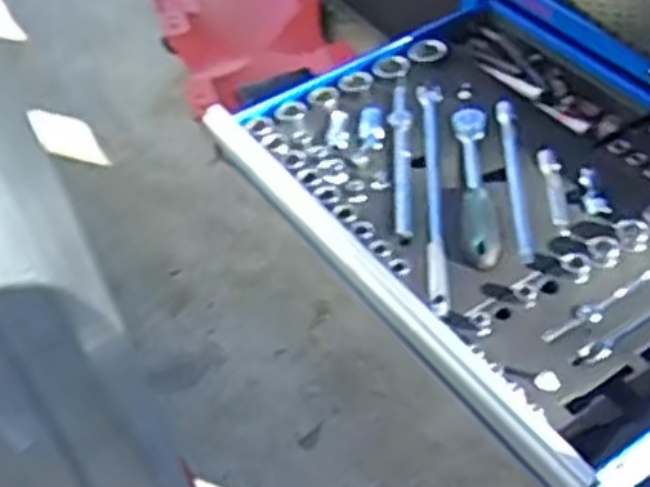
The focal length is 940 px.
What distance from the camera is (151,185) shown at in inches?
104.77

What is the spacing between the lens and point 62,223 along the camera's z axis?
424 mm

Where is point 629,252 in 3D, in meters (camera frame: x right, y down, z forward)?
(0.294, 0.009, 0.892)

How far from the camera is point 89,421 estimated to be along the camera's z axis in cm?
47.6

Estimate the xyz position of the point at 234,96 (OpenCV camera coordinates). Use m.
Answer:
(-0.258, -0.422, 2.730)

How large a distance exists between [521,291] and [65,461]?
504 millimetres

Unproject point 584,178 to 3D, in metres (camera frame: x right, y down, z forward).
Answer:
(0.274, -0.068, 0.977)

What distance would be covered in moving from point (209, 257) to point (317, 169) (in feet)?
4.815

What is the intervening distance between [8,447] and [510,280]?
1.802ft

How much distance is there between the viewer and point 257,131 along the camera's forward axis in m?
1.099

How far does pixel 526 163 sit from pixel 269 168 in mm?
276

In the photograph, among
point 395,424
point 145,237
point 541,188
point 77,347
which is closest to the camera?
point 77,347

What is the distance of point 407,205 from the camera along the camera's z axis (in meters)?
0.972

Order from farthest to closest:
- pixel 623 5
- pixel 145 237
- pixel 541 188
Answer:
pixel 145 237, pixel 623 5, pixel 541 188

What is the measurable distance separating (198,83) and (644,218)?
6.504 ft

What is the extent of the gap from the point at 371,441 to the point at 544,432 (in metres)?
1.162

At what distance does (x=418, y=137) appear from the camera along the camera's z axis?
106.5cm

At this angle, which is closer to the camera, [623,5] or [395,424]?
[623,5]

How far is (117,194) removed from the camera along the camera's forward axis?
2.715 meters

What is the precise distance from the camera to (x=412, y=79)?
1.160 m

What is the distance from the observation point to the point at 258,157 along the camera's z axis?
1.023 meters

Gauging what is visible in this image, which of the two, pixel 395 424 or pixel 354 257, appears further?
pixel 395 424

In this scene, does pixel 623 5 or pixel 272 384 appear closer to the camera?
pixel 623 5
